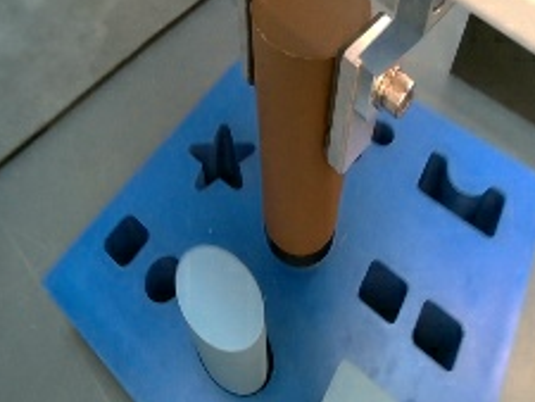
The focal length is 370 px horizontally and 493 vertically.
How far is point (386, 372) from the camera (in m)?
0.189
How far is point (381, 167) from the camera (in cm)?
25.0
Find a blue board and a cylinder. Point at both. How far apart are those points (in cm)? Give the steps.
Blue board: pixel (438, 229), depth ≈ 22.8 cm
Cylinder: pixel (303, 15), depth ≈ 12.6 cm
Difference in the image plane ≈ 11.1 cm
Depth difference = 22.8 - 12.6 = 10.2 cm
Total distance = √(difference in the image plane² + depth difference²) = √(11.1² + 10.2²) = 15.1 cm
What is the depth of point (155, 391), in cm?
18.6
